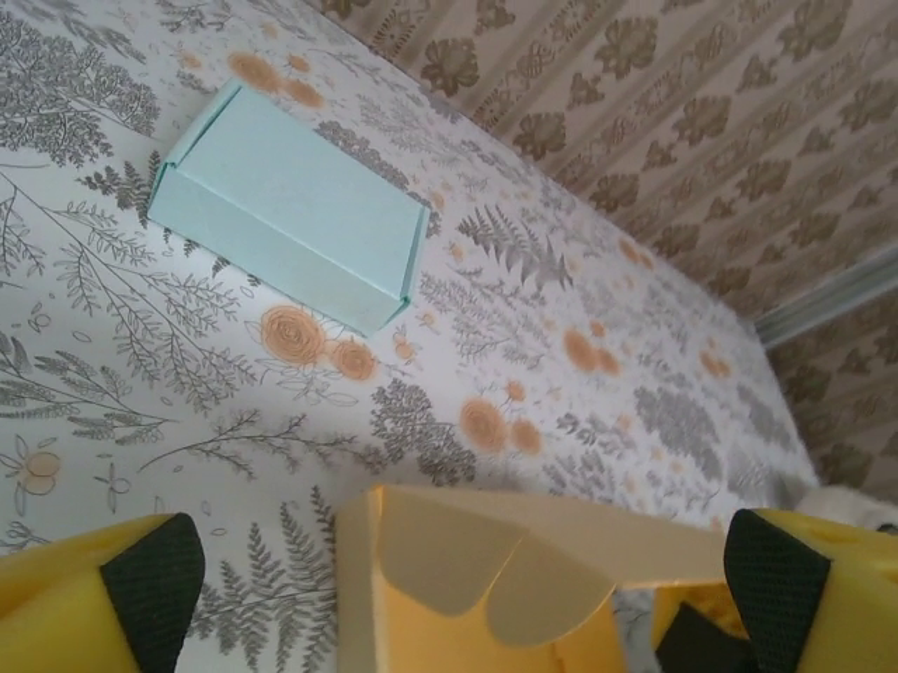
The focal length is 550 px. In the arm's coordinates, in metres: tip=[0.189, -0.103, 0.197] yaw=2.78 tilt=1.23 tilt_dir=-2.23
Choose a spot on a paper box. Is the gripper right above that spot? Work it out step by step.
Paper box: at (459, 581)
Spot straight below the gripper: (155, 663)
Offset right in the picture: about 0.073 m
Offset up in the picture: about 0.022 m
Picture right, in the arm's axes = (cos(yaw), sin(yaw)) = (cos(2.78), sin(2.78)) = (-0.935, 0.354)
Picture up, in the arm's axes = (-sin(yaw), cos(yaw)) = (-0.354, -0.935)
Move = offset right * picture right + offset up * picture up = 0.073 * (-0.935, 0.354) + 0.022 * (-0.354, -0.935) = (-0.076, 0.005) m
Goal = tip + move = (0.189, -0.103) + (-0.076, 0.005) = (0.113, -0.098) m
Distance to move = sqrt((-0.076)^2 + 0.005^2) = 0.076 m
Lined up (within 0.02 m)? 0.076 >= 0.02, so no
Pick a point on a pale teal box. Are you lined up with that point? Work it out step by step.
Pale teal box: at (250, 185)
Spot straight below the gripper: (155, 663)
Offset right in the picture: about -0.032 m (measured parallel to the ground, though from here the point appears right of the landing spot)
Offset up in the picture: about 0.226 m
Picture right, in the arm's axes = (cos(yaw), sin(yaw)) = (cos(2.78), sin(2.78)) = (-0.935, 0.354)
Picture up, in the arm's axes = (-sin(yaw), cos(yaw)) = (-0.354, -0.935)
Move = offset right * picture right + offset up * picture up = -0.032 * (-0.935, 0.354) + 0.226 * (-0.354, -0.935) = (-0.050, -0.223) m
Goal = tip + move = (0.189, -0.103) + (-0.050, -0.223) = (0.139, -0.326) m
Distance to move = sqrt((-0.050)^2 + (-0.223)^2) = 0.229 m
Lined up (within 0.02 m)? 0.229 >= 0.02, so no
